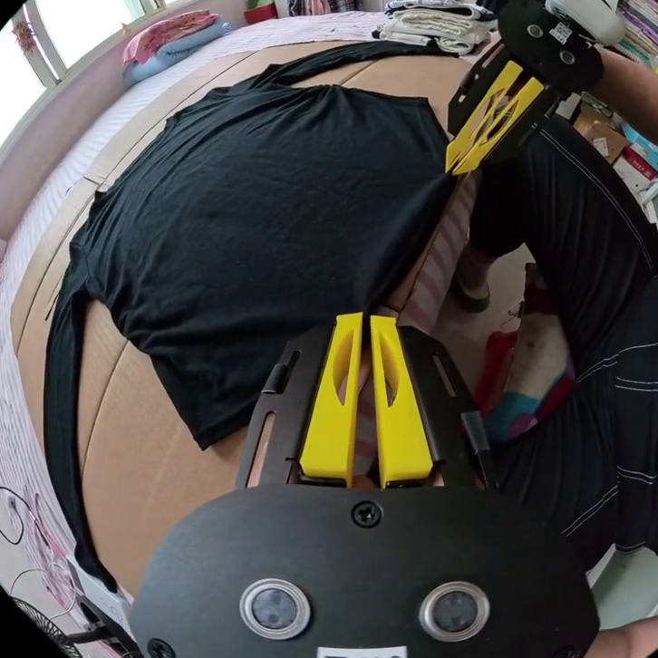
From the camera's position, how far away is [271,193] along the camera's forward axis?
352mm

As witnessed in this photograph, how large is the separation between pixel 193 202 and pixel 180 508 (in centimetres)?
46.5

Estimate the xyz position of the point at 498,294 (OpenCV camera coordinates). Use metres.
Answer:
(0.801, -0.161, 1.030)

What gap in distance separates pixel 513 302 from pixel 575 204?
0.832 m

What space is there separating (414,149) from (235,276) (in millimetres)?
336

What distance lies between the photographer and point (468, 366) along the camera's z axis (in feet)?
3.264

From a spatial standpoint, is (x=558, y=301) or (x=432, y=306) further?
(x=558, y=301)

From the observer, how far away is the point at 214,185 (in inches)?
15.13

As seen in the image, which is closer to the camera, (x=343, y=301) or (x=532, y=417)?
(x=343, y=301)

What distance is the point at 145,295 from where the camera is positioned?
1.114 feet

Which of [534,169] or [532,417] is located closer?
[534,169]

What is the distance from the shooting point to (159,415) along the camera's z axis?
0.288m

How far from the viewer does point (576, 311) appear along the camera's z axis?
1.210 feet

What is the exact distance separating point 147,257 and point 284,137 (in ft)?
1.058

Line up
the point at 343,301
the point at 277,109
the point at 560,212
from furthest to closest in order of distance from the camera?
the point at 277,109 > the point at 560,212 > the point at 343,301

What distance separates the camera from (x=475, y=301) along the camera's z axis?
94.9 cm

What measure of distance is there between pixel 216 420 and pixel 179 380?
2.87 inches

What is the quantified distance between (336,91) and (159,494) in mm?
770

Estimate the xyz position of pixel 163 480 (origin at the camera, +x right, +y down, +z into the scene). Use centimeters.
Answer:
(-22.0, 19.7, 26.2)

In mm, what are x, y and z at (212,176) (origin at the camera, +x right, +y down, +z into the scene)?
(-221, -274, 394)

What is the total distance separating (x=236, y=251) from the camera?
0.332 meters

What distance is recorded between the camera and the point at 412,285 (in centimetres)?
29.5

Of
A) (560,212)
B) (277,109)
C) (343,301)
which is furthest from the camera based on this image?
(277,109)
